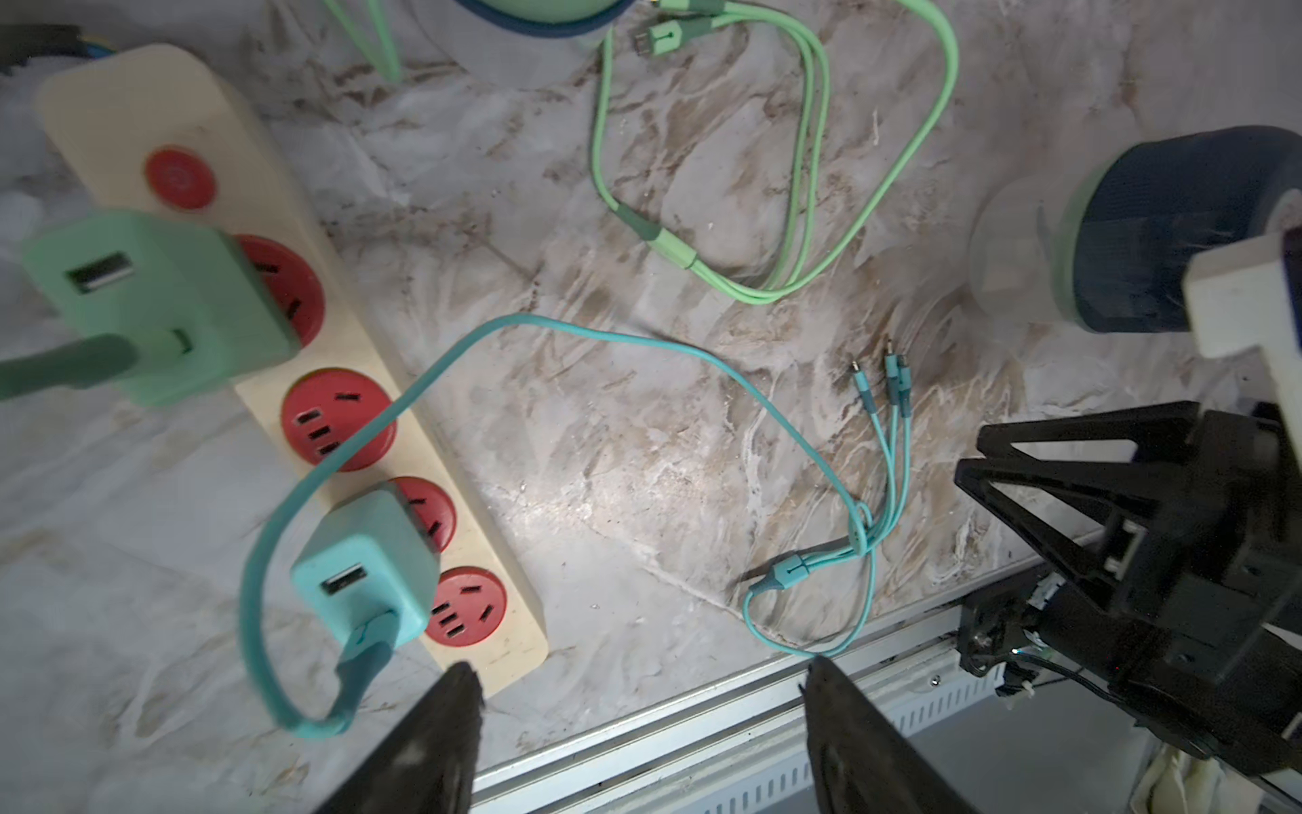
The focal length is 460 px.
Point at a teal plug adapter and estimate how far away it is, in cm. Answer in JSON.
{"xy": [363, 572], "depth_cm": 14.1}
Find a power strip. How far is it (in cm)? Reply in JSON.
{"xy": [169, 148], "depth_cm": 13.7}
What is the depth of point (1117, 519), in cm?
18.8
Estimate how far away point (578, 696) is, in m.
0.269
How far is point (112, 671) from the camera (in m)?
0.188
